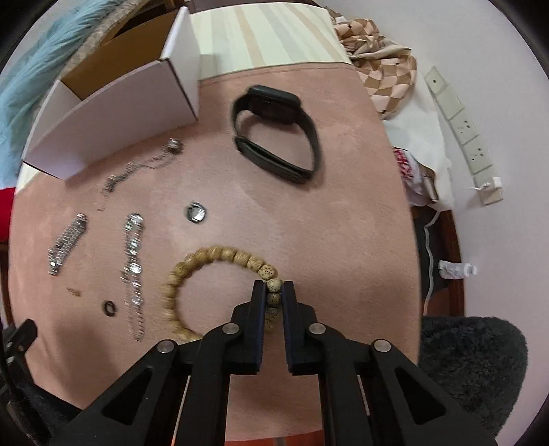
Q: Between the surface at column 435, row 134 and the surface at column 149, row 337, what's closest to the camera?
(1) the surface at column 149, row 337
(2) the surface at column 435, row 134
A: (1)
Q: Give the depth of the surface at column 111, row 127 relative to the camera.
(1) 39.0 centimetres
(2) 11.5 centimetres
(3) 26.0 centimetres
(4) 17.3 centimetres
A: (2)
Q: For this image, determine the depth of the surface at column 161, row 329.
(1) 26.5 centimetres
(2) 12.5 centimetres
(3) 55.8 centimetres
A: (2)
